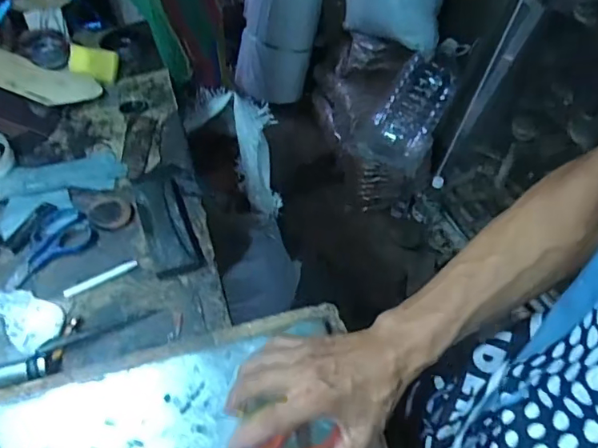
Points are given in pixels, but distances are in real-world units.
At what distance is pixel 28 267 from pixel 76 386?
192mm

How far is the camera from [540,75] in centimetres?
174.5

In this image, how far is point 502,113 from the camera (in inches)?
71.62

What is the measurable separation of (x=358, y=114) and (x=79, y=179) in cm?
130.2

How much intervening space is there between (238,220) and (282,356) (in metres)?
0.500

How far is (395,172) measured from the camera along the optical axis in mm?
1645

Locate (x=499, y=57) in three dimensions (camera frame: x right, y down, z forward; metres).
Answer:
(0.617, -0.515, 1.588)

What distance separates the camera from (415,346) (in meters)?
0.424

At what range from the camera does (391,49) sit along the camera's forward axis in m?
1.751

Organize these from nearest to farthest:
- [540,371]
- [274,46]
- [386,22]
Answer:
[540,371] → [386,22] → [274,46]

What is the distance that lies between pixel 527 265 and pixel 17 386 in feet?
1.573

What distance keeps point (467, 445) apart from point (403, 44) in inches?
62.49

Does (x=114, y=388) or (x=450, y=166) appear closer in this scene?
(x=114, y=388)

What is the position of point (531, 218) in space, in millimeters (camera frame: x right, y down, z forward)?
(187, -5, 415)

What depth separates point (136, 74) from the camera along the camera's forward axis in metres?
0.891

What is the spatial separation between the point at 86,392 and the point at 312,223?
138.0 centimetres

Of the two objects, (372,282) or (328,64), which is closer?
(372,282)

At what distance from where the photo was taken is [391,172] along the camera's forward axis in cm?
164.8

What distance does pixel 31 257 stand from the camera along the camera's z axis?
0.617m

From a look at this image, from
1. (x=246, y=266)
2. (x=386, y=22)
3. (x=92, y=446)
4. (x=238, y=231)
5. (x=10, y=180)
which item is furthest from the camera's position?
(x=386, y=22)

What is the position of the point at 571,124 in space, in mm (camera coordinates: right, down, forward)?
(759, -278, 1437)

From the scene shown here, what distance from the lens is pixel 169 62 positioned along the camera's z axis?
905mm

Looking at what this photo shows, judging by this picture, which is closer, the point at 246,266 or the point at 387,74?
the point at 246,266
